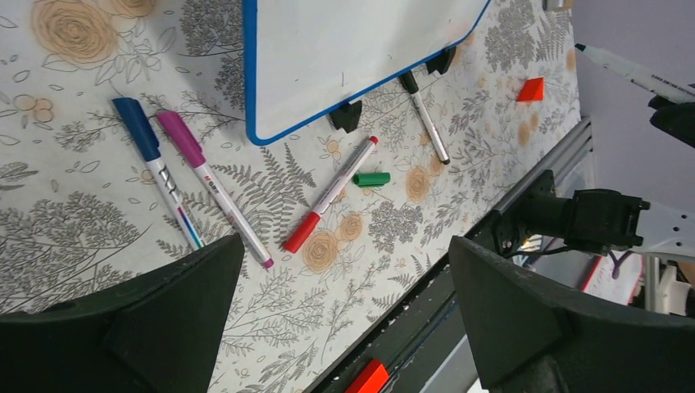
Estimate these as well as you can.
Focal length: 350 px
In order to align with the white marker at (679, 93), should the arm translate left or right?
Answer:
right
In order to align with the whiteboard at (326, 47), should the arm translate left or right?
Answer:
left
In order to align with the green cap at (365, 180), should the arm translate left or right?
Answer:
right
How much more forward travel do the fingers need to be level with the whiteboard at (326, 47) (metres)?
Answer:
approximately 0.144 metres
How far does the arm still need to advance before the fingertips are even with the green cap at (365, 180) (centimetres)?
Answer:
approximately 15.7 centimetres
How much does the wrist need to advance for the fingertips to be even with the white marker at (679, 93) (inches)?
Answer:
approximately 3.7 inches
